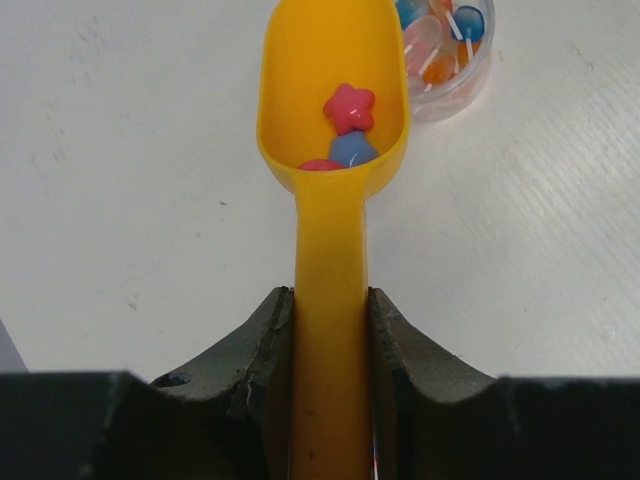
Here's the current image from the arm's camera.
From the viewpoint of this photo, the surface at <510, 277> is 28.1 centimetres away.
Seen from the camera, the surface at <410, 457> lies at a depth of 6.0 centimetres.
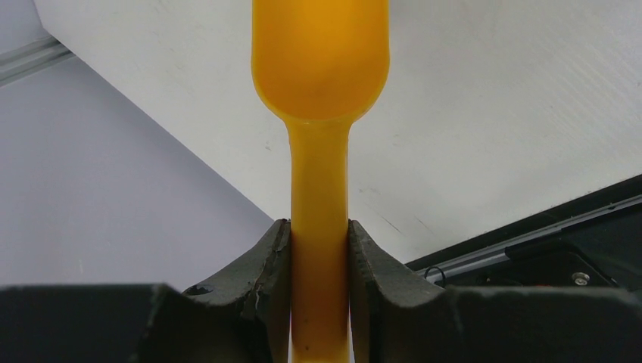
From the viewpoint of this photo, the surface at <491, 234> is 35.3 centimetres away.
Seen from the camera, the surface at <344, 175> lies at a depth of 12.7 centimetres.
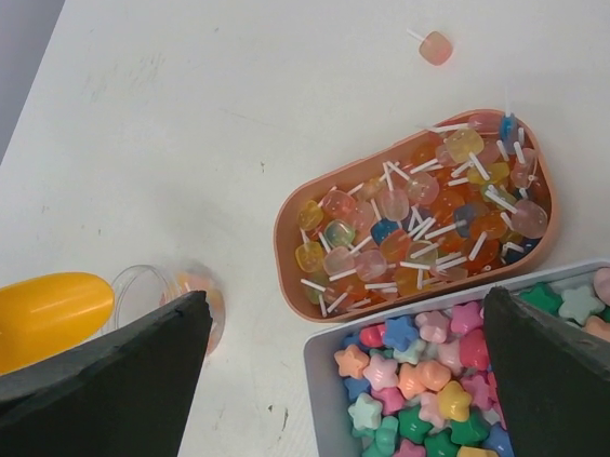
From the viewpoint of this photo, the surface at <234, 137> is 45.6 centimetres away.
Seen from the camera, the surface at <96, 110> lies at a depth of 60.6 centimetres.
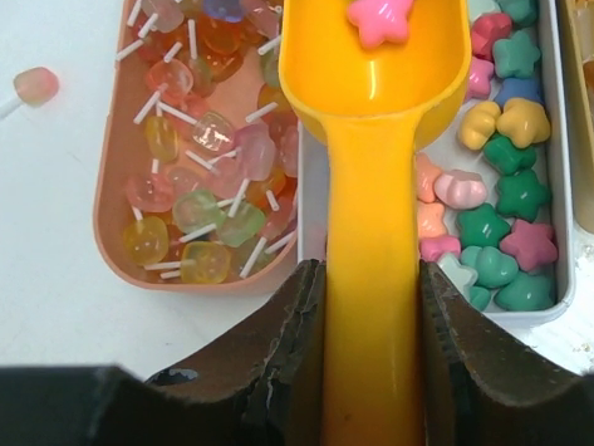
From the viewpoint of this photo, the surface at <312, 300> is 11.3 centimetres away.
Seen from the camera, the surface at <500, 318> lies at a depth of 21.1 centimetres.
